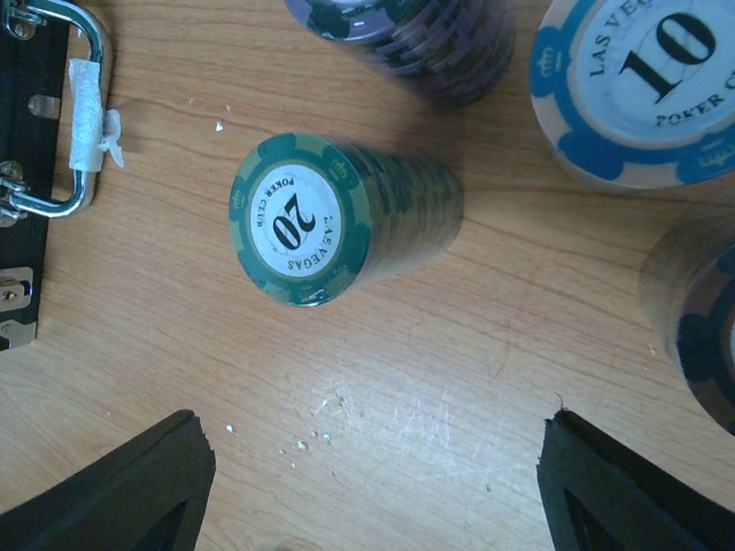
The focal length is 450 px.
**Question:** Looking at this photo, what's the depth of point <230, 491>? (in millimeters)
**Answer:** 223 mm

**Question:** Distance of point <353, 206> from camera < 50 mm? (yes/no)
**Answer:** no

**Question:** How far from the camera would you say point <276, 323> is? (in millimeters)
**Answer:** 196 mm

